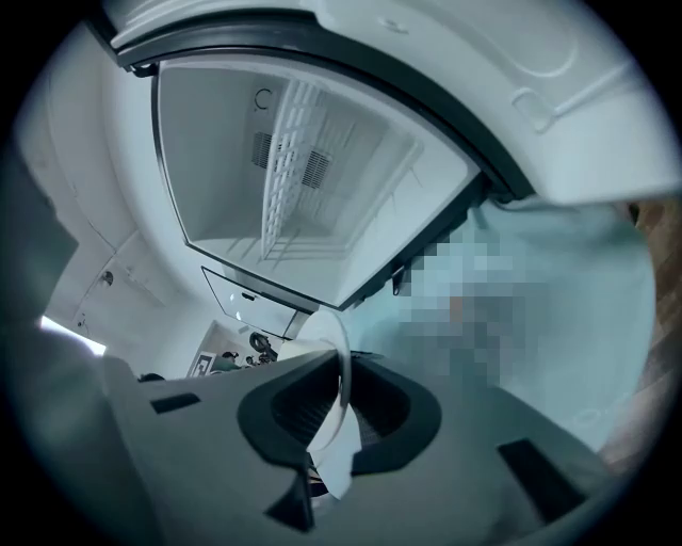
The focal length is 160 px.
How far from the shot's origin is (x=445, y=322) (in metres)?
0.144

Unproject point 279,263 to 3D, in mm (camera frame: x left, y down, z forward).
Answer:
(146, -16, 357)

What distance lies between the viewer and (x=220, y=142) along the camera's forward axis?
22.0 cm

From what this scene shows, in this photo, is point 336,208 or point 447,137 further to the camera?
point 336,208

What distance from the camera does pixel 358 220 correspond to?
39.8 cm

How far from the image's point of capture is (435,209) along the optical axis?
15.7 centimetres

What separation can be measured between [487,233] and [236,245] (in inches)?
17.36

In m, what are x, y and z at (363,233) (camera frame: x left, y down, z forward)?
(-0.050, -0.090, 0.375)

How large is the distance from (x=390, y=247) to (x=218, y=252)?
13.95 inches

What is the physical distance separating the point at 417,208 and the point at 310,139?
0.246 meters

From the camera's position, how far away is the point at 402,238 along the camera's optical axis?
0.205m

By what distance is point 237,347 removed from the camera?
263.0 cm

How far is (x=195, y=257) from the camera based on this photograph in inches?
47.85

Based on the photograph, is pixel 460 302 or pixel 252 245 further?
pixel 252 245

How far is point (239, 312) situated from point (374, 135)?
200.1cm

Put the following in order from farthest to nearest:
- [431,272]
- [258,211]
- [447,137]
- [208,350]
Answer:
[208,350], [258,211], [431,272], [447,137]

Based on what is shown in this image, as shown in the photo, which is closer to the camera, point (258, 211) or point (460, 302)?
point (460, 302)

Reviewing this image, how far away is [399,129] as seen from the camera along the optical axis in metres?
0.228

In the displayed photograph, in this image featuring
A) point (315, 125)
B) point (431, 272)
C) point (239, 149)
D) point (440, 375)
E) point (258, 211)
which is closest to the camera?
point (440, 375)

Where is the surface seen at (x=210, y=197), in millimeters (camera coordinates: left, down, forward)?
(296, -163, 282)

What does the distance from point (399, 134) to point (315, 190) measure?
218mm

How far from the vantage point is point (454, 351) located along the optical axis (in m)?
0.121

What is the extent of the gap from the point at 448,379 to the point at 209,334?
349.3cm
